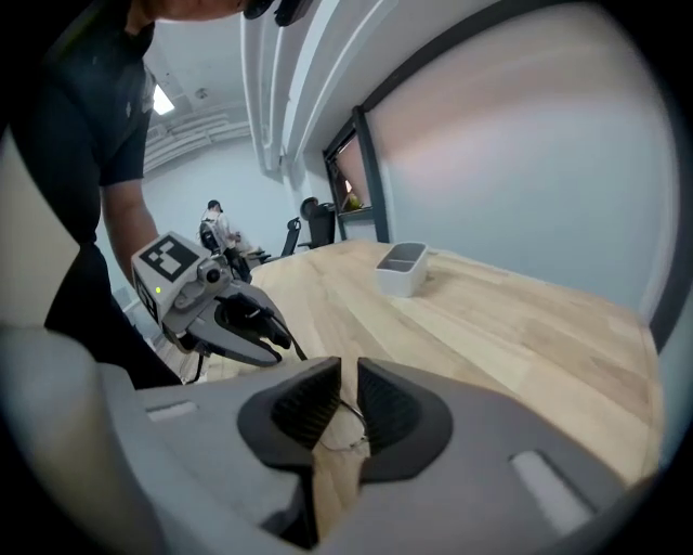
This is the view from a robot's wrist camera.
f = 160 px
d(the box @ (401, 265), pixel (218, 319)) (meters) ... 0.359
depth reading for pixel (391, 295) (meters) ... 0.364
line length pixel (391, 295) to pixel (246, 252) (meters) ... 2.774
